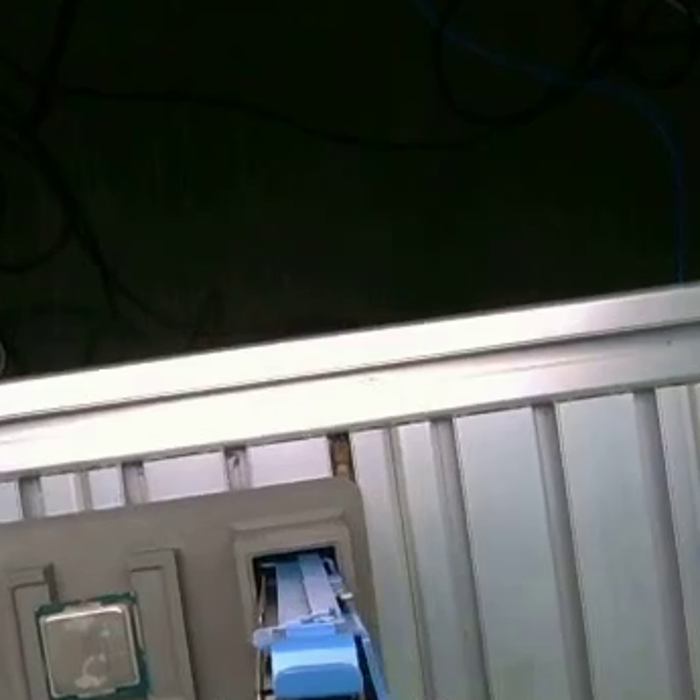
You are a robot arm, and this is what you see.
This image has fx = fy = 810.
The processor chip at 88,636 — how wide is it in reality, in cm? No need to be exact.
about 3 cm
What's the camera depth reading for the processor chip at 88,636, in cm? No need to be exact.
about 29 cm
